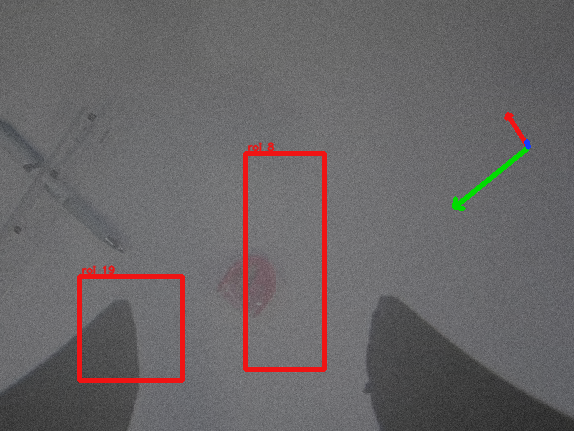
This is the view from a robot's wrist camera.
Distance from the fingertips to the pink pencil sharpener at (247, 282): 23 cm.
